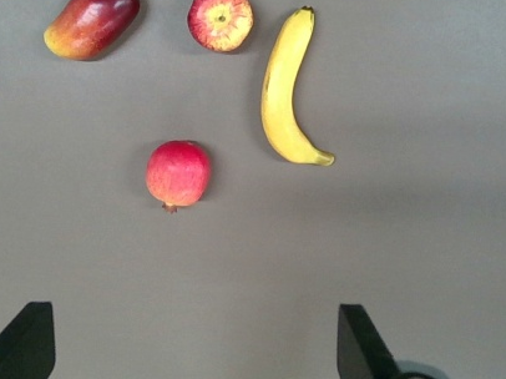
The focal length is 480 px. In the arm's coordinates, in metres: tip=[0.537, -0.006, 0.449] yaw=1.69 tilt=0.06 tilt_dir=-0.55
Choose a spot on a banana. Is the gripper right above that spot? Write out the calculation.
Banana: pixel (287, 137)
Spot straight below the gripper: (230, 147)
Gap right in the picture ≈ 0.069 m
Gap up in the picture ≈ 0.016 m
Picture right, in the arm's axes = (cos(yaw), sin(yaw)) = (cos(1.69), sin(1.69)) = (-0.119, 0.993)
Picture up, in the arm's axes = (-sin(yaw), cos(yaw)) = (-0.993, -0.119)
Move = gap right · picture right + gap up · picture up = 0.069 · (-0.119, 0.993) + 0.016 · (-0.993, -0.119) = (-0.024, 0.067) m
Target = tip + move = (0.537, -0.006) + (-0.024, 0.067) = (0.513, 0.061) m
Distance to move = √((-0.024)² + 0.067²) = 0.071 m
Lined up (within 0.02 m)? 0.071 ≥ 0.02, so no
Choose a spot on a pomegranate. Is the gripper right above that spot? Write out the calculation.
Pomegranate: pixel (178, 166)
Spot straight below the gripper: (230, 147)
Gap right in the picture ≈ -0.058 m
Gap up in the picture ≈ -0.012 m
Picture right, in the arm's axes = (cos(yaw), sin(yaw)) = (cos(1.69), sin(1.69)) = (-0.119, 0.993)
Picture up, in the arm's axes = (-sin(yaw), cos(yaw)) = (-0.993, -0.119)
Move = gap right · picture right + gap up · picture up = -0.058 · (-0.119, 0.993) + (-0.012) · (-0.993, -0.119) = (0.019, -0.056) m
Target = tip + move = (0.537, -0.006) + (0.019, -0.056) = (0.556, -0.062) m
Distance to move = √(0.019² + (-0.056)²) = 0.059 m
Lined up (within 0.02 m)? 0.059 ≥ 0.02, so no
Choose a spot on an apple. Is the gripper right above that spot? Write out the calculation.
Apple: pixel (219, 13)
Spot straight below the gripper: (230, 147)
Gap right in the picture ≈ -0.006 m
Gap up in the picture ≈ 0.158 m
Picture right, in the arm's axes = (cos(yaw), sin(yaw)) = (cos(1.69), sin(1.69)) = (-0.119, 0.993)
Picture up, in the arm's axes = (-sin(yaw), cos(yaw)) = (-0.993, -0.119)
Move = gap right · picture right + gap up · picture up = -0.006 · (-0.119, 0.993) + 0.158 · (-0.993, -0.119) = (-0.156, -0.025) m
Target = tip + move = (0.537, -0.006) + (-0.156, -0.025) = (0.381, -0.031) m
Distance to move = √((-0.156)² + (-0.025)²) = 0.158 m
Lined up (within 0.02 m)? 0.158 ≥ 0.02, so no
